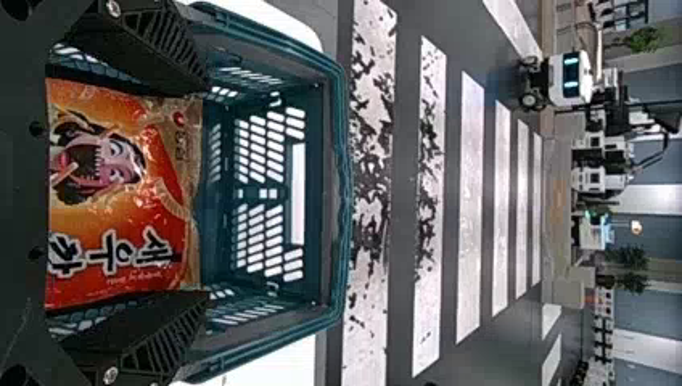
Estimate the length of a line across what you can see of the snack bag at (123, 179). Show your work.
Physical span: about 15.1 cm
Edges: (123, 294), (124, 94)
Span in pixels = sqrt((124 - 123)^2 + (294 - 94)^2) = 200 px
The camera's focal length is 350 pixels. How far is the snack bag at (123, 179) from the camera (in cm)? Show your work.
Distance = focal length * physical span / span in pixels = 350 * 15.1 / 200 = 26.4 cm
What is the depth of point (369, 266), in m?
1.864
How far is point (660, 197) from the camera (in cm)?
1105.4
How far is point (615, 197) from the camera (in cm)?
881.5
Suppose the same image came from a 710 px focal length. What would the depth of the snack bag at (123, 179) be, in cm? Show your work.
Distance = focal length * physical span / span in pixels = 710 * 15.1 / 200 = 53.6 cm
